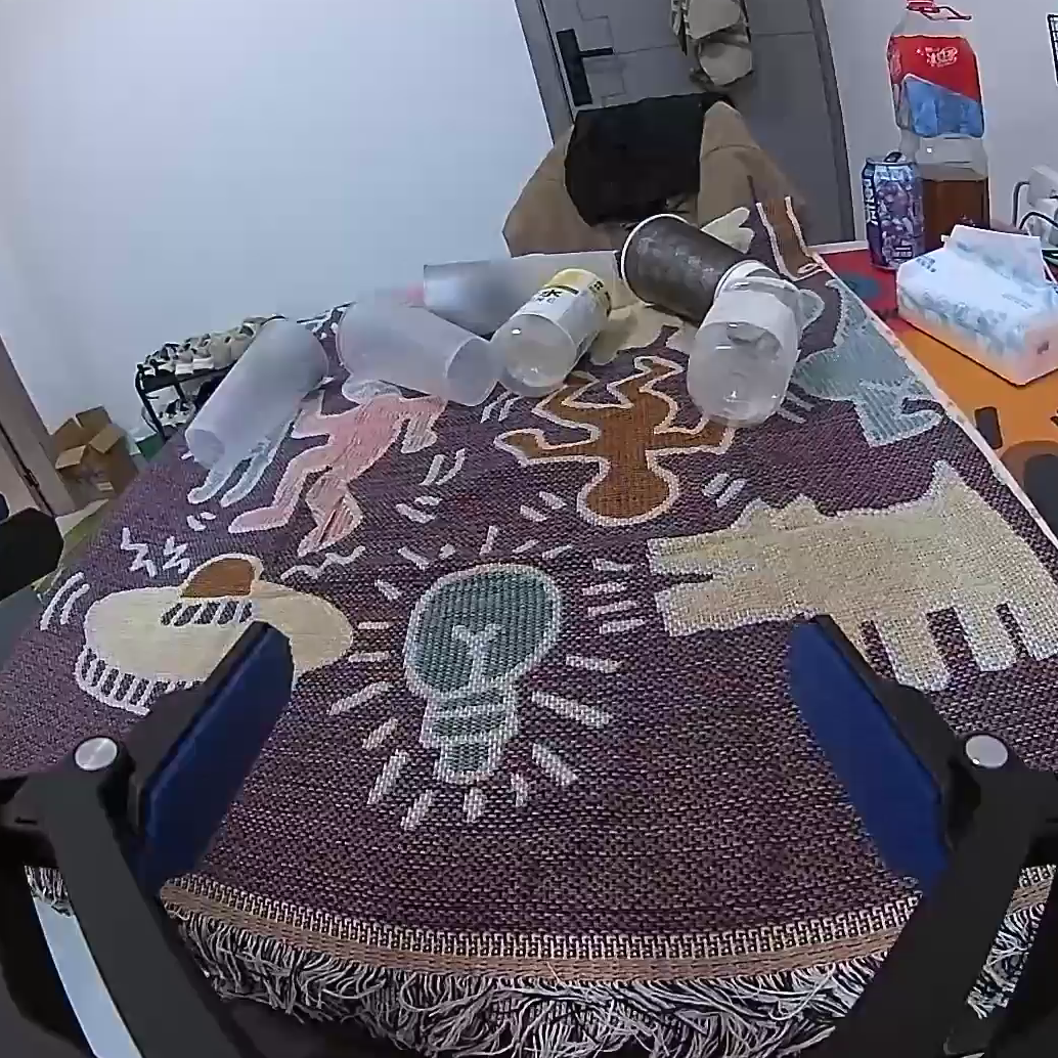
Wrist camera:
Check whether the width of the frosted plastic cup near column 387, row 343 is under 10 cm. Yes
Farther one, the frosted plastic cup near column 387, row 343 or the tissue pack near column 989, row 296? From the camera's viewpoint, the farther of the frosted plastic cup near column 387, row 343 and the tissue pack near column 989, row 296 is the frosted plastic cup.
What distance separates the tissue pack near column 989, row 296 from the frosted plastic cup near column 387, row 343 (cm)? A rough figure will do. The Euclidean distance from the tissue pack near column 989, row 296 to the frosted plastic cup near column 387, row 343 measures 49 cm.
